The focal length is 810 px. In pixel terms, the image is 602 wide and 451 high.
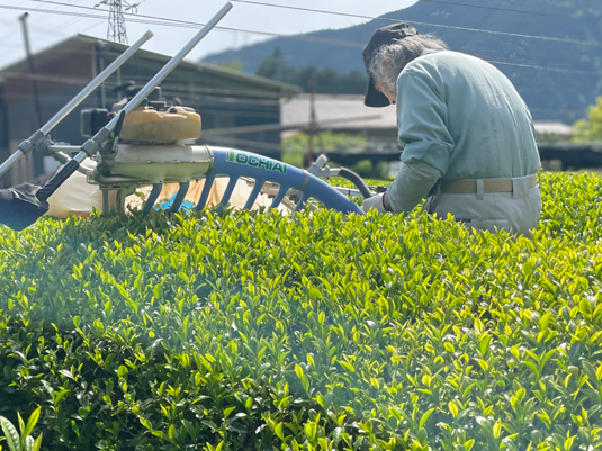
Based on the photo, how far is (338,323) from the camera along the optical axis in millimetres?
2556

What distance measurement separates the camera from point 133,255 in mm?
3478

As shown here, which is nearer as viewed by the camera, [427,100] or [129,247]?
[129,247]

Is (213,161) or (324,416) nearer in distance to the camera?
(324,416)

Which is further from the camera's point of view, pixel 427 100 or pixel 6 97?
pixel 6 97

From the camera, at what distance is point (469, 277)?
2.91 meters

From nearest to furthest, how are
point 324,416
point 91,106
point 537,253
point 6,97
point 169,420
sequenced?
1. point 324,416
2. point 169,420
3. point 537,253
4. point 91,106
5. point 6,97

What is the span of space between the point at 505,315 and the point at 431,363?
1.23 feet

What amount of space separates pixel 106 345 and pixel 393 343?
117 centimetres

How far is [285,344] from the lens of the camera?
8.15ft

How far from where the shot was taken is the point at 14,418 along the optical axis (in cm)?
357

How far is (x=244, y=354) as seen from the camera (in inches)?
98.5

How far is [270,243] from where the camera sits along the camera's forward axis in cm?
355

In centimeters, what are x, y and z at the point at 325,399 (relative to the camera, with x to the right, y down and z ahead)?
(6, 47, 220)

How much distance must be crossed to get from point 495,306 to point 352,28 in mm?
4190

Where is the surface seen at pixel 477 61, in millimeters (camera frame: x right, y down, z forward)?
(948, -888, 4465)

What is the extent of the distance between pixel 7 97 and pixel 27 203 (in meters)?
30.9

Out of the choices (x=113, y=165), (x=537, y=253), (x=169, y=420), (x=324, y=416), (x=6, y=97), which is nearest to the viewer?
(x=324, y=416)

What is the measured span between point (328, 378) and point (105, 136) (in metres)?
1.95

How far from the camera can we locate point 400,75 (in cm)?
441

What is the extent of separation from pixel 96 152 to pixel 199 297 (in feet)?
3.89

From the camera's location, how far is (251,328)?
2.60 m

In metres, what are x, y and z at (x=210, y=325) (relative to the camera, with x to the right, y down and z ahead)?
(-0.30, 0.33, 2.67)
